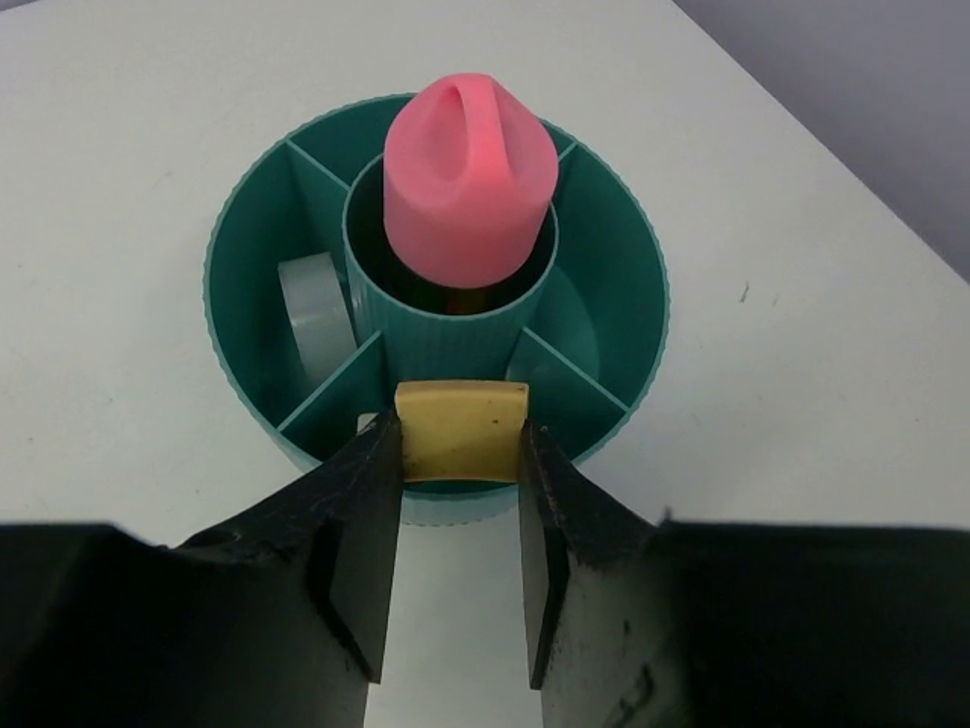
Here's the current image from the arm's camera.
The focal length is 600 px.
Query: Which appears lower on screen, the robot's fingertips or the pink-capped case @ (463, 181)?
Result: The robot's fingertips.
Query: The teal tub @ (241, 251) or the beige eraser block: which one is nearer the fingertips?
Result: The beige eraser block.
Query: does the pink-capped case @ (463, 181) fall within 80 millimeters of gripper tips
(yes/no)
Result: Yes.
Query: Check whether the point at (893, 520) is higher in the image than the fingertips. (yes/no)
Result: No.
